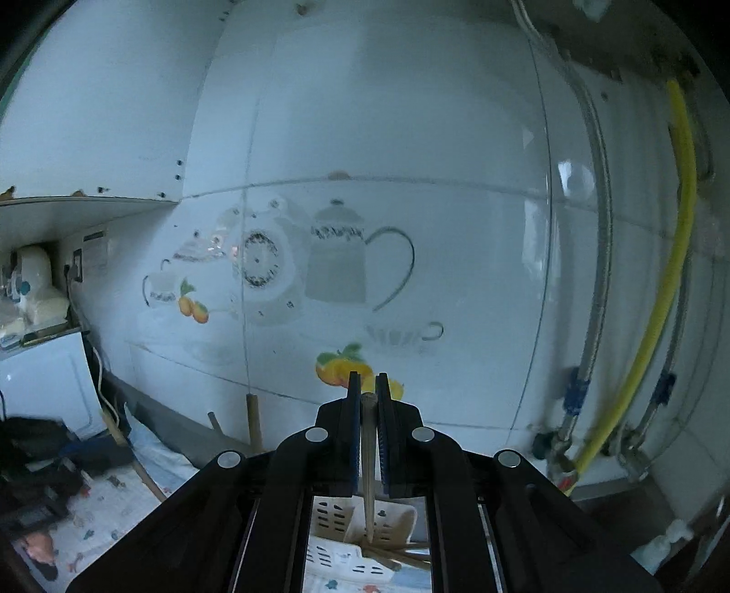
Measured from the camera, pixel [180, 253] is 0.328 m away.
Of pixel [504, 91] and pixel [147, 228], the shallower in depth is pixel [504, 91].
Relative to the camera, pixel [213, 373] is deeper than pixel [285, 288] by 0.056 m.
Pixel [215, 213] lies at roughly 0.302 m from the camera.
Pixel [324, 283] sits 0.286 m from the camera.
